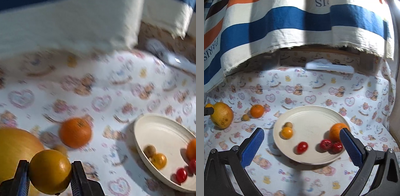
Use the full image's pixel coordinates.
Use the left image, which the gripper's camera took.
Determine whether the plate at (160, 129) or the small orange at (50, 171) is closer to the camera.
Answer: The small orange, I think.
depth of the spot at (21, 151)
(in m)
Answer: Roughly 0.136 meters from the viewpoint.
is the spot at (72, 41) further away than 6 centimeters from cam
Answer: Yes.
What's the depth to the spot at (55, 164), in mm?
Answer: It's 100 millimeters away.
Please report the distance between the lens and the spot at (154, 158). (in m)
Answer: Looks like 0.275 meters.
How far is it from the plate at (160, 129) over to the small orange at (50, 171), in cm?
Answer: Just about 33.0 centimeters.
